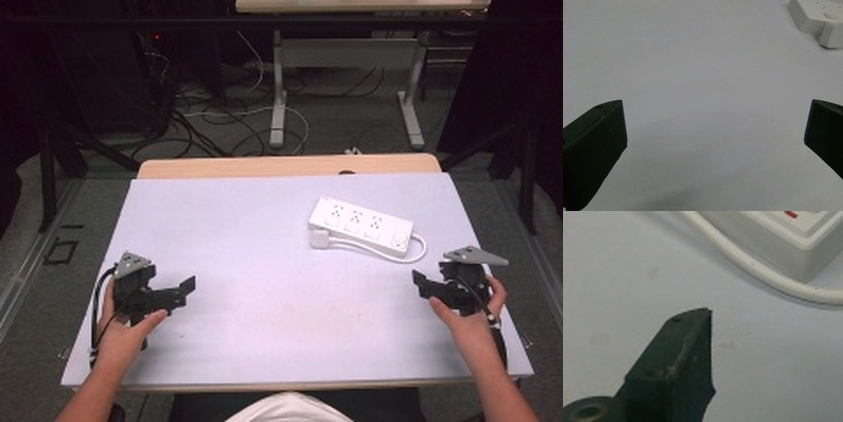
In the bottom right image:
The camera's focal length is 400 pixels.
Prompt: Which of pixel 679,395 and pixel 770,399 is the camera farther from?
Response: Pixel 770,399

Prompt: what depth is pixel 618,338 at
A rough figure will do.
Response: 19 cm

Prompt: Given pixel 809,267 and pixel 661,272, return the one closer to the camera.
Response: Pixel 809,267

